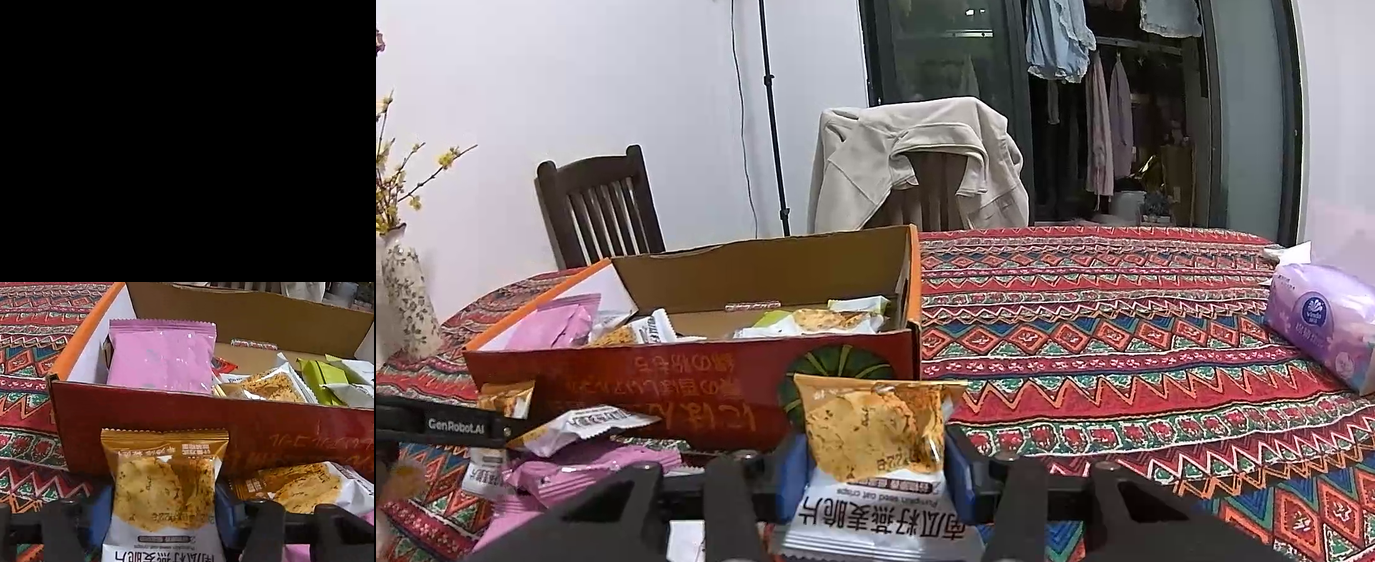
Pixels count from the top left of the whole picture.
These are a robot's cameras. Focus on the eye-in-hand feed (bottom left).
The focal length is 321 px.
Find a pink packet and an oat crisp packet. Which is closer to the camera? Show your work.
Pink packet: pixel (162, 356), depth ≈ 19.6 cm
Oat crisp packet: pixel (164, 490), depth ≈ 13.5 cm
Depths: 13.5 < 19.6
Closer: oat crisp packet
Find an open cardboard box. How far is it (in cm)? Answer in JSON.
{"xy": [252, 422], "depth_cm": 15.9}
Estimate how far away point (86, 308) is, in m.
0.456
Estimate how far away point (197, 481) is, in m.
0.137
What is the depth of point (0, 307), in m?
0.459
